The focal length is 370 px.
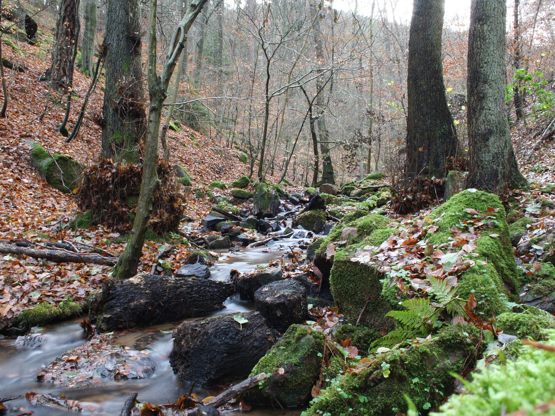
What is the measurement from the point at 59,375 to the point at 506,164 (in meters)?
7.53

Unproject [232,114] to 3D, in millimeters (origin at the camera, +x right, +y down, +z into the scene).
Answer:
(-3143, -6539, 25695)

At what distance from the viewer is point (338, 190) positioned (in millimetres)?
17031

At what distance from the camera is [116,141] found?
354 inches

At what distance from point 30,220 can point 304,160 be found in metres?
22.8

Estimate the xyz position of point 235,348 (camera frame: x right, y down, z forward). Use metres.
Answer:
(-0.45, 1.48, 3.85)

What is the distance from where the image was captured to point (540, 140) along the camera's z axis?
11.0 m

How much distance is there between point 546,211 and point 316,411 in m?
5.17

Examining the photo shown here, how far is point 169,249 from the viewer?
25.2ft

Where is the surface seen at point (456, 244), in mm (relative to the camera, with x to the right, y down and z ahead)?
(1768, 362, 3597)

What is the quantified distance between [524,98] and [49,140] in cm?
1840

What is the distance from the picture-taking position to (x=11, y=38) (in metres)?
19.2

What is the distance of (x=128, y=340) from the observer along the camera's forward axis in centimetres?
464

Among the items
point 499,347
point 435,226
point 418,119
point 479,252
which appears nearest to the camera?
point 499,347

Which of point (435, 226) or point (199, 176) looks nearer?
point (435, 226)

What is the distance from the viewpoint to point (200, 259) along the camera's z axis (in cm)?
739

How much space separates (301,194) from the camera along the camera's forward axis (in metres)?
18.5

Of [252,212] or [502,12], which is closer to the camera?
[502,12]

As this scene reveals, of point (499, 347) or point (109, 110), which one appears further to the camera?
point (109, 110)

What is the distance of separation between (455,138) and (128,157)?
779cm

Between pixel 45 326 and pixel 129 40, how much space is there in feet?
23.8

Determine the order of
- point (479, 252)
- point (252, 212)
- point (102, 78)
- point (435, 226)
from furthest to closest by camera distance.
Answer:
point (102, 78), point (252, 212), point (435, 226), point (479, 252)

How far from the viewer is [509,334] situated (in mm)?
2329
